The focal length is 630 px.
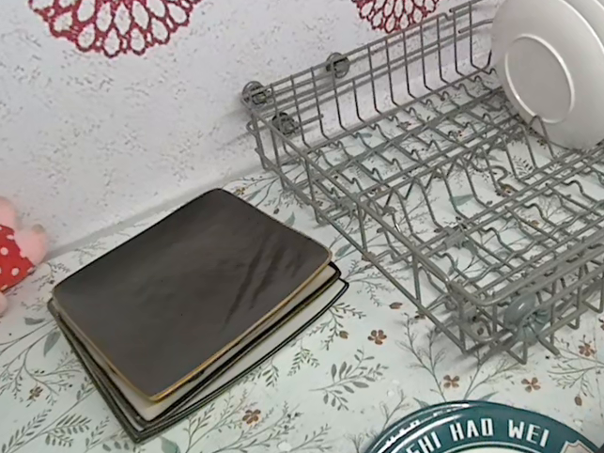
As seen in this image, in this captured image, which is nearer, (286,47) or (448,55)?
(286,47)

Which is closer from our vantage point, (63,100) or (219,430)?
(219,430)

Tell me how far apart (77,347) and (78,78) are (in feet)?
0.990

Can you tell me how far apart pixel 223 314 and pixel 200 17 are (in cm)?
37.0

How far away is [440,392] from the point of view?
1.684ft

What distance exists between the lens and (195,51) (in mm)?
769

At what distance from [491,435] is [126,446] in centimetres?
29.3

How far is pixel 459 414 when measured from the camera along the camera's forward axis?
46.8 centimetres

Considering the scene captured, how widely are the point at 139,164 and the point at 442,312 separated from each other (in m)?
0.427

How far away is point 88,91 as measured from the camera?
2.413 ft

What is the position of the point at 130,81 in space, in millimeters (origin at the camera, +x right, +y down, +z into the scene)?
(-202, -161, 749)

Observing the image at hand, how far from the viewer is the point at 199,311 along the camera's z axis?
1.823 feet

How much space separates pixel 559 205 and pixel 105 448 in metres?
0.487

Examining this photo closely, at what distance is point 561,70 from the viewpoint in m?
0.633

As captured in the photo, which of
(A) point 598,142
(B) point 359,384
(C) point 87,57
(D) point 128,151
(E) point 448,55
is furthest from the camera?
(E) point 448,55

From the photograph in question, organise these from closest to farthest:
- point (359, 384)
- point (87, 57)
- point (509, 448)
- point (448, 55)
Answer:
point (509, 448), point (359, 384), point (87, 57), point (448, 55)

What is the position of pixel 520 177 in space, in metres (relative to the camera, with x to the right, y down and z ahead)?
(0.247, -0.053, 0.702)

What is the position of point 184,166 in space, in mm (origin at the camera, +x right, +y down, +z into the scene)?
(-153, -74, 827)

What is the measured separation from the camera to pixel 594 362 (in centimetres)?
50.3

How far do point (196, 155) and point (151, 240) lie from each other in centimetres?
20.2

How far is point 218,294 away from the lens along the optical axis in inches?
22.40

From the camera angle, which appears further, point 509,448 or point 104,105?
point 104,105

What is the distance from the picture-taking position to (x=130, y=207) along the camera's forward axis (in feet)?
2.688
